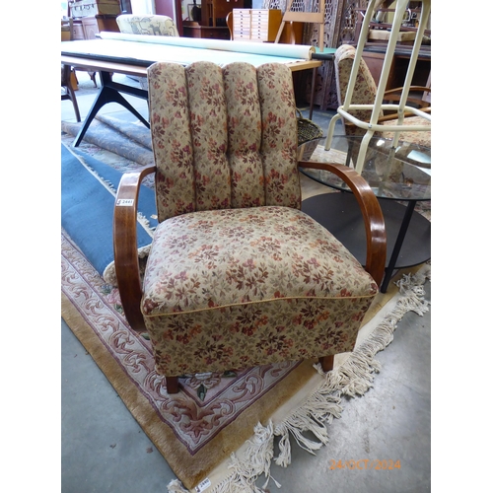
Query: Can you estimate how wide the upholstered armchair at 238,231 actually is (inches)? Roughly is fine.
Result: 27 inches
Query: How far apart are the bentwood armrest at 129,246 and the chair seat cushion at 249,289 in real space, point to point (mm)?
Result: 287 millimetres
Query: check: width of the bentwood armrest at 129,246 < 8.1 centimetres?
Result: Yes
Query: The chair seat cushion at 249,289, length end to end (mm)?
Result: 560 millimetres
